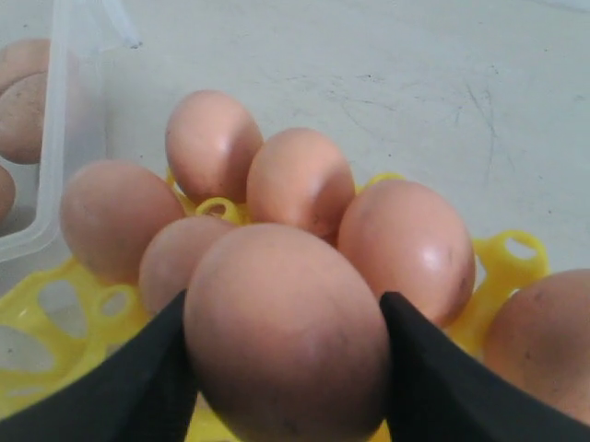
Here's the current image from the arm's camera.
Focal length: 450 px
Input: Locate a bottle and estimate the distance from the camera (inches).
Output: not in this picture
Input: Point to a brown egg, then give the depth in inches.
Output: (285, 331), 3.2 inches
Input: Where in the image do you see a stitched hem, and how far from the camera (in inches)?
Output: can't see any stitched hem
